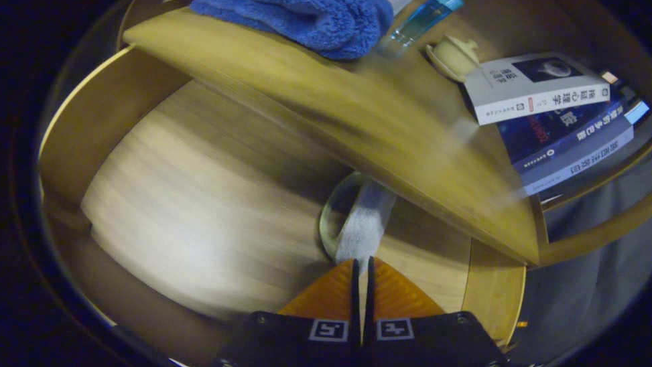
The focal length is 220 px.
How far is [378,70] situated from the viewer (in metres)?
0.160

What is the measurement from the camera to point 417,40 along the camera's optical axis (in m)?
0.299

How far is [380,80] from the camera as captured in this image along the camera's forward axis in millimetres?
152

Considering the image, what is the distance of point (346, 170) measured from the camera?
0.768 ft

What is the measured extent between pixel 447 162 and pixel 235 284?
0.200m

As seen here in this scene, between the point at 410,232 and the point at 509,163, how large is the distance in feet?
0.628

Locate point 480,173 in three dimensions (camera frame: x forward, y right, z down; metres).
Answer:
(0.164, 0.138, -0.010)

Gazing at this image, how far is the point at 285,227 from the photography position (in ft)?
0.619

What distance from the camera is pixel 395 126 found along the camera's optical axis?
12.9 centimetres

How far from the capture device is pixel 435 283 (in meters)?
0.236

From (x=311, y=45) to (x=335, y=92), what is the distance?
4.0cm

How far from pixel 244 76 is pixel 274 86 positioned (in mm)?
17

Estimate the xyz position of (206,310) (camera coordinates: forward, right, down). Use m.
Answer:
(0.132, -0.106, 0.118)

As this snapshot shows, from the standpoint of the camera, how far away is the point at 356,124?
0.113 metres

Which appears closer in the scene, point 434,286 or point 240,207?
point 240,207

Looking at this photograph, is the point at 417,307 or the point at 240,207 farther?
the point at 240,207

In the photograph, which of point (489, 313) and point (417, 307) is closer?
point (417, 307)
